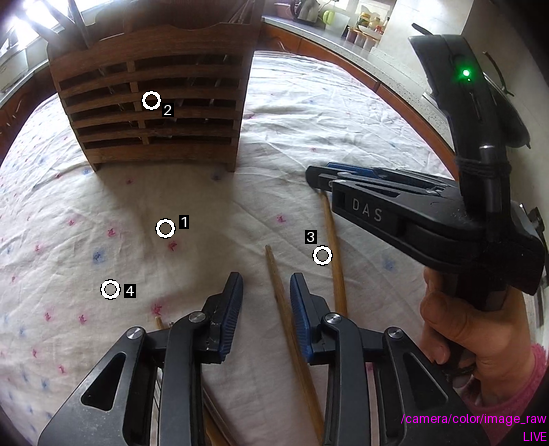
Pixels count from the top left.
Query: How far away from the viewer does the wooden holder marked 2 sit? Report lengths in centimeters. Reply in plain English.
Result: Maybe 11 cm.
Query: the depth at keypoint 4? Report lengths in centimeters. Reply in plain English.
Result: I'd say 11 cm.
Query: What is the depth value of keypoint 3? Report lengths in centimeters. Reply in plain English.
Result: Somewhere near 15 cm.
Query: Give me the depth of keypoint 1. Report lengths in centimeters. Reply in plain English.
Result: Keypoint 1 sits about 13 cm away.
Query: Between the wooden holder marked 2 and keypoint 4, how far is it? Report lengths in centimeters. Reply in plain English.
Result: Estimated: 13 cm.
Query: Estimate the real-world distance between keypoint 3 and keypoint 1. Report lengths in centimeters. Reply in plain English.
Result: I get 11 cm.
